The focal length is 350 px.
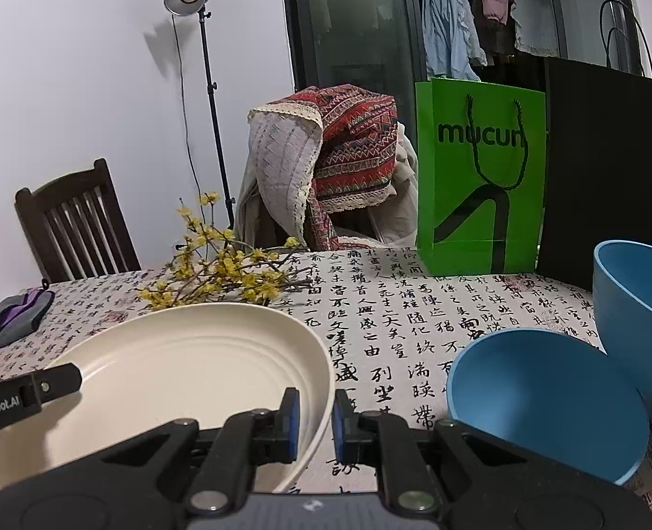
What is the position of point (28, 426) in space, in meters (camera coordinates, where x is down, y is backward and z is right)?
(0.084, -0.129, -0.169)

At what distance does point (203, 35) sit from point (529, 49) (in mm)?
2423

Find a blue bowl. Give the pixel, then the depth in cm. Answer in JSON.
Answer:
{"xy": [550, 408], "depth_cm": 23.0}

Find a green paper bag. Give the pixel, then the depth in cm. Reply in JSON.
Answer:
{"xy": [479, 180], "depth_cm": 43.5}

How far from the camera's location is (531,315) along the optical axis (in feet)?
1.271

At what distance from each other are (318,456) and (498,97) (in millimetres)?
462

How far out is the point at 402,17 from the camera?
1588mm

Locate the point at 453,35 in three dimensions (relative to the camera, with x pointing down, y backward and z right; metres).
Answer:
(-1.651, -1.980, 0.894)

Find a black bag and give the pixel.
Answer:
[612,171]

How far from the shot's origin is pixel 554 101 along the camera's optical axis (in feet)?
1.237

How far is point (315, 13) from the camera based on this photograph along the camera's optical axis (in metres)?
1.596

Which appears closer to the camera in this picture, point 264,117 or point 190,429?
point 190,429

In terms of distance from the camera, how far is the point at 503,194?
1.446ft

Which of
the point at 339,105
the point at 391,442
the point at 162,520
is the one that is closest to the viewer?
the point at 162,520

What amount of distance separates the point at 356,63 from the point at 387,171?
1136 millimetres

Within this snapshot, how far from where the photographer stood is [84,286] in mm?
594

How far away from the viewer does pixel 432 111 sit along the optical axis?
0.409m

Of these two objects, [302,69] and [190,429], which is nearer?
[190,429]

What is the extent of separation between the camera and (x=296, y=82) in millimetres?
1709

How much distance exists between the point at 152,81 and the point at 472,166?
5.131ft
